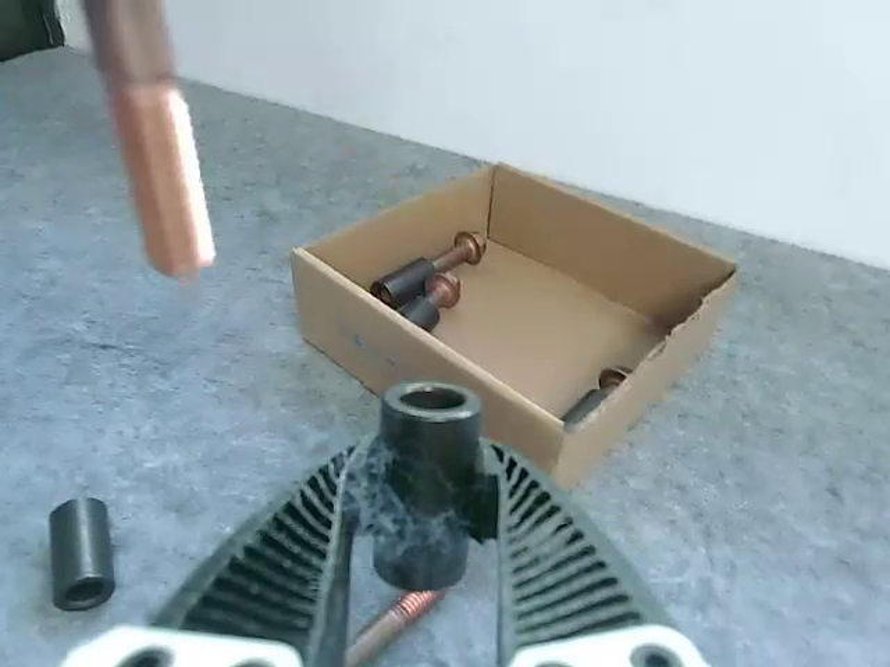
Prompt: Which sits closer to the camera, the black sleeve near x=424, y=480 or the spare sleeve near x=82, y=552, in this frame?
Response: the black sleeve

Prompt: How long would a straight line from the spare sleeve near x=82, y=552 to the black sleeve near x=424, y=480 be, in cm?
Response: roughly 15.8 centimetres

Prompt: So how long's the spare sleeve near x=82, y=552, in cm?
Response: roughly 3.7 centimetres

